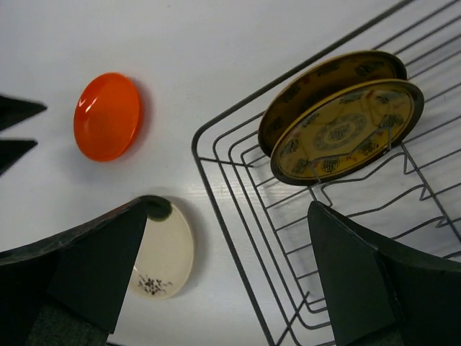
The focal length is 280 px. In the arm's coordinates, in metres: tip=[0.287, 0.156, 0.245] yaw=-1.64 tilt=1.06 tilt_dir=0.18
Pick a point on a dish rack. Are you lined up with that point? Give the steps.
Dish rack: at (404, 196)
Spot straight below the gripper: (305, 208)
Offset right in the picture: about 0.110 m
Offset up in the picture: about 0.014 m
Picture right, in the arm's axes = (cos(yaw), sin(yaw)) = (cos(-1.64), sin(-1.64)) = (-0.069, -0.998)
Picture up, in the arm's axes = (-sin(yaw), cos(yaw)) = (0.998, -0.069)
Move = offset right * picture right + offset up * picture up = 0.110 * (-0.069, -0.998) + 0.014 * (0.998, -0.069) = (0.006, -0.111) m
Goal = tip + move = (0.287, 0.156) + (0.006, -0.111) = (0.293, 0.045) m
Distance to move = sqrt(0.006^2 + (-0.111)^2) = 0.111 m
Lined up (within 0.02 m)? 0.111 >= 0.02, so no
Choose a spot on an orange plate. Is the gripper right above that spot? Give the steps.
Orange plate: at (108, 115)
Spot straight below the gripper: (305, 208)
Offset right in the picture: about -0.333 m
Offset up in the picture: about 0.158 m
Picture right, in the arm's axes = (cos(yaw), sin(yaw)) = (cos(-1.64), sin(-1.64)) = (-0.069, -0.998)
Picture up, in the arm's axes = (-sin(yaw), cos(yaw)) = (0.998, -0.069)
Move = offset right * picture right + offset up * picture up = -0.333 * (-0.069, -0.998) + 0.158 * (0.998, -0.069) = (0.181, 0.321) m
Goal = tip + move = (0.287, 0.156) + (0.181, 0.321) = (0.468, 0.477) m
Distance to move = sqrt(0.181^2 + 0.321^2) = 0.369 m
Lined up (within 0.02 m)? 0.369 >= 0.02, so no
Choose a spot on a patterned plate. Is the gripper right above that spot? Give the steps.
Patterned plate: at (340, 136)
Spot straight below the gripper: (305, 208)
Offset right in the picture: about 0.048 m
Offset up in the picture: about 0.072 m
Picture right, in the arm's axes = (cos(yaw), sin(yaw)) = (cos(-1.64), sin(-1.64)) = (-0.069, -0.998)
Picture up, in the arm's axes = (-sin(yaw), cos(yaw)) = (0.998, -0.069)
Move = offset right * picture right + offset up * picture up = 0.048 * (-0.069, -0.998) + 0.072 * (0.998, -0.069) = (0.069, -0.053) m
Goal = tip + move = (0.287, 0.156) + (0.069, -0.053) = (0.356, 0.103) m
Distance to move = sqrt(0.069^2 + (-0.053)^2) = 0.087 m
Lined up (within 0.02 m)? 0.087 >= 0.02, so no
